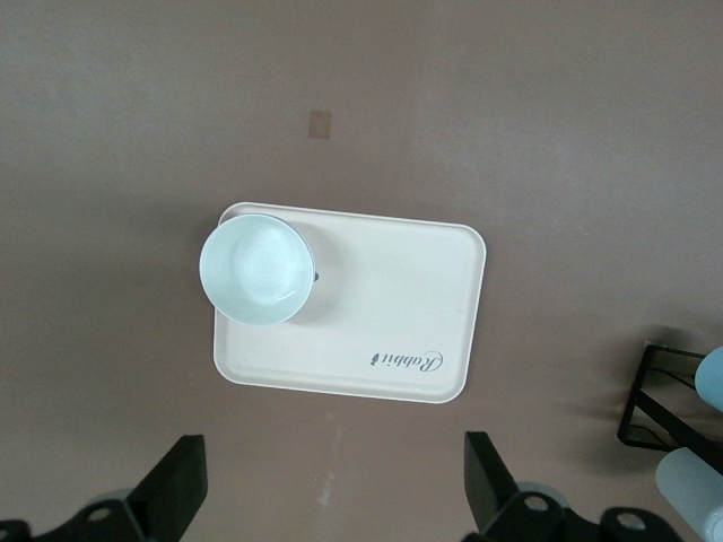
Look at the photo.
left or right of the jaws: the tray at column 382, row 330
right
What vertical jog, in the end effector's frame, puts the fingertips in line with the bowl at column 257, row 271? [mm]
38 millimetres up
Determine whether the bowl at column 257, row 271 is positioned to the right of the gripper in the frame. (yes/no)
no
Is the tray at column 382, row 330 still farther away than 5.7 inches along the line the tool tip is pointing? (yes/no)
yes
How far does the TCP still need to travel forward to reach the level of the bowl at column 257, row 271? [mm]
337 millimetres
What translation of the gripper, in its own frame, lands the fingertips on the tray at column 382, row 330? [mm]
30 millimetres right, 35 millimetres down, 361 millimetres forward
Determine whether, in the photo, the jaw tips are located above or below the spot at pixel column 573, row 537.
above
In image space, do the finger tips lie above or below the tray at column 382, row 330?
below
